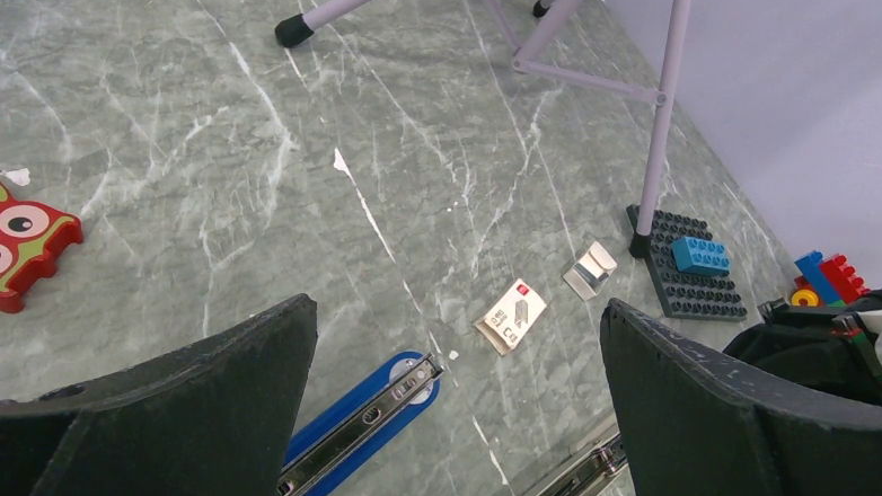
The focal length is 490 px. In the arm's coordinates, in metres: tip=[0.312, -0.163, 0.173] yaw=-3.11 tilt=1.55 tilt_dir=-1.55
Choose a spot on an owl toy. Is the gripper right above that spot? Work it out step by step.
Owl toy: at (41, 229)
Spot straight below the gripper: (334, 423)
Gap right in the image ~ -0.153 m
Gap up in the image ~ 0.066 m
Image right, in the arm's axes = (cos(yaw), sin(yaw)) = (cos(-3.11), sin(-3.11)) = (-1.000, -0.032)
Image up, in the arm's axes = (-sin(yaw), cos(yaw)) = (0.032, -1.000)
Move = gap right * image right + gap up * image up = -0.153 * (-1.000, -0.032) + 0.066 * (0.032, -1.000) = (0.155, -0.061) m
Target = tip + move = (0.312, -0.163) + (0.155, -0.061) = (0.467, -0.224) m
Length of the move = sqrt(0.155**2 + (-0.061)**2) = 0.167 m
Lined up (within 0.02 m)? 0.167 >= 0.02, so no
